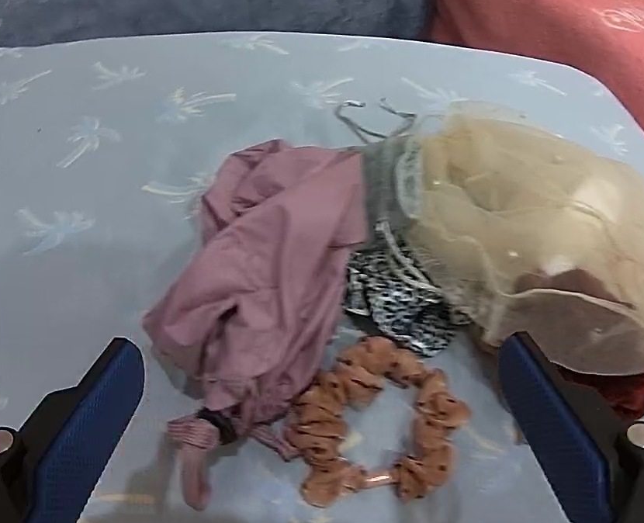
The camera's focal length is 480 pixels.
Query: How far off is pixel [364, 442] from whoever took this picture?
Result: Approx. 191 mm.
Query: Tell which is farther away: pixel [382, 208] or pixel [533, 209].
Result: Pixel [382, 208].
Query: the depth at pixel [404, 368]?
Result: Approx. 199 mm.
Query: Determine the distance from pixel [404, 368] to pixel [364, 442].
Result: Approx. 36 mm.
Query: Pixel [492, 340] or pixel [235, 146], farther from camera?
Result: Pixel [235, 146].
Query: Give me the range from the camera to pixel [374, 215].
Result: Approx. 234 mm.
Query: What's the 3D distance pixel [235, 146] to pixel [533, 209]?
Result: Approx. 181 mm.
